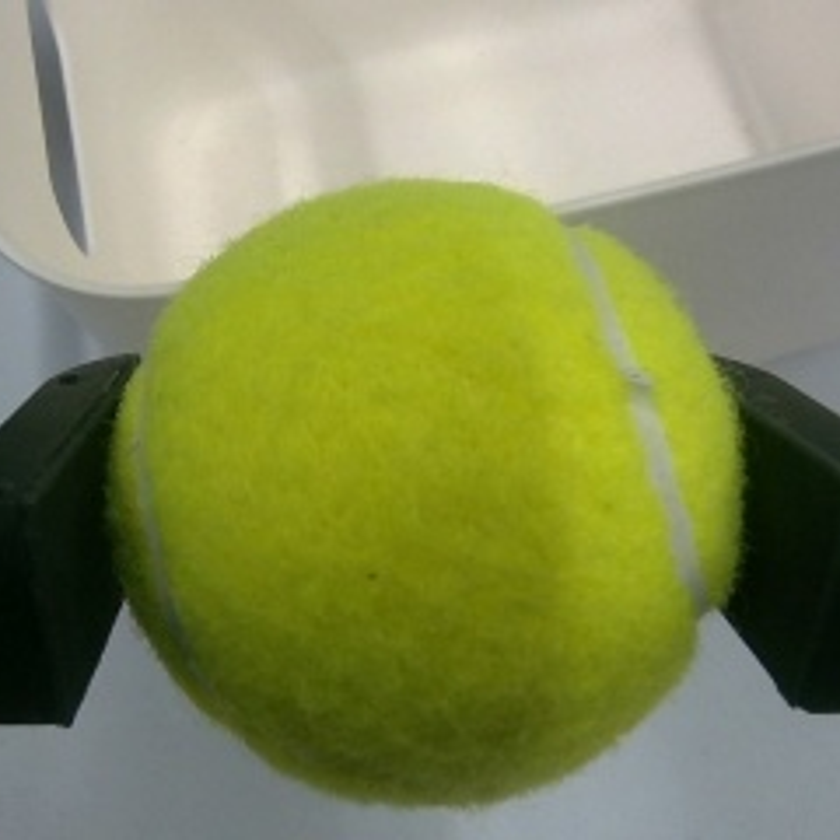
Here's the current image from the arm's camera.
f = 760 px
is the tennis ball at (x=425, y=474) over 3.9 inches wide no
